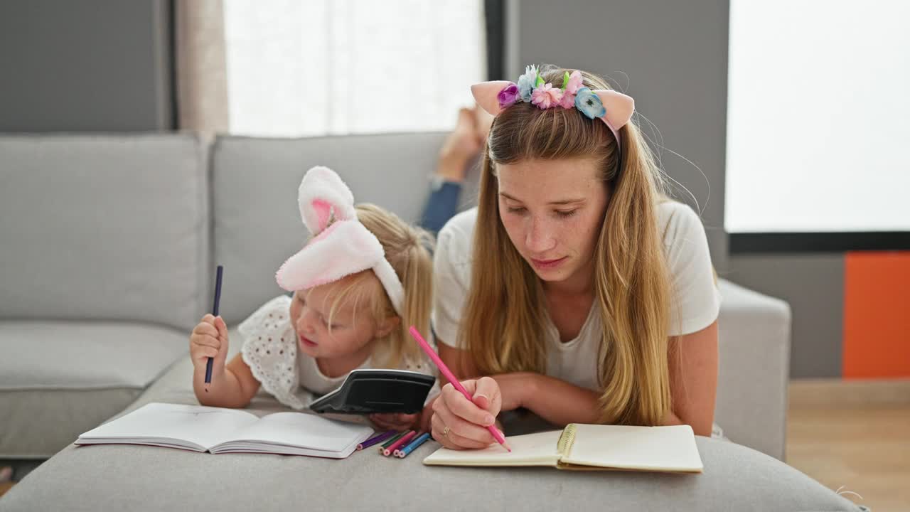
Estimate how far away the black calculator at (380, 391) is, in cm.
129.2
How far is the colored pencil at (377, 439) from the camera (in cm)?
126.6
